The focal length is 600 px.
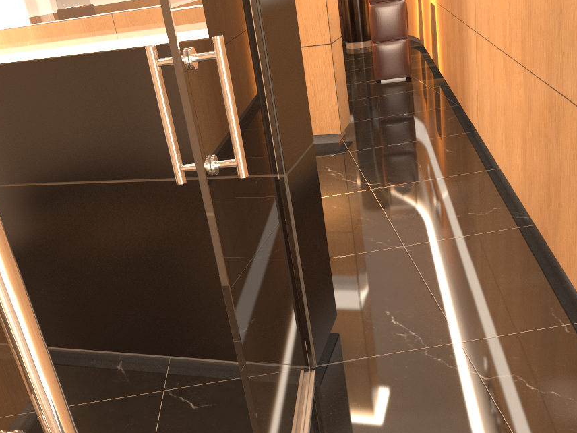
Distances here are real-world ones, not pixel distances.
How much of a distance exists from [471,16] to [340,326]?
3.15 m

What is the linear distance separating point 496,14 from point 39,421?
3.94 meters

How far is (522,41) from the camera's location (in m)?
3.28

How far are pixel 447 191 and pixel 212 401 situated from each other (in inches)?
96.0

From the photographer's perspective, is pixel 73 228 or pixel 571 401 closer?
pixel 571 401

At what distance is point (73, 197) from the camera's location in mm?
2566

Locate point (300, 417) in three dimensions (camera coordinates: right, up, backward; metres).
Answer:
(0.04, -0.75, -2.23)

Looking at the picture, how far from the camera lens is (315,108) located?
18.4 ft

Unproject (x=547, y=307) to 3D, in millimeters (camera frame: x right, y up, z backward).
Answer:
(1214, -425, -2812)

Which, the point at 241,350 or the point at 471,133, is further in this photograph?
the point at 471,133

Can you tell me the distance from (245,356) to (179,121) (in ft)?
3.52

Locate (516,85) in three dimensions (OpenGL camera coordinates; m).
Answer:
(1.34, 0.76, -3.51)

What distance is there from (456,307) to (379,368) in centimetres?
59

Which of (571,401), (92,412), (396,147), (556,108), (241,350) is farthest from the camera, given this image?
(396,147)

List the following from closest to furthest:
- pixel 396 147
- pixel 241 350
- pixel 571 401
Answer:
1. pixel 241 350
2. pixel 571 401
3. pixel 396 147

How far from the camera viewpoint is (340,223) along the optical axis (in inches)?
158

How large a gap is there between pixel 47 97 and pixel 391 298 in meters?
1.88

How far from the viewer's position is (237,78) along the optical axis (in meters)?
1.70

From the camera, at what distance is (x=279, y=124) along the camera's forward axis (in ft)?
7.07

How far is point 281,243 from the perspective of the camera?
2.15 meters

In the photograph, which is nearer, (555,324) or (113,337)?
(555,324)

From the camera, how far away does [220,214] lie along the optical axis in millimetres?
1399

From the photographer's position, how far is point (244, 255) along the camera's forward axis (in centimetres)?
160
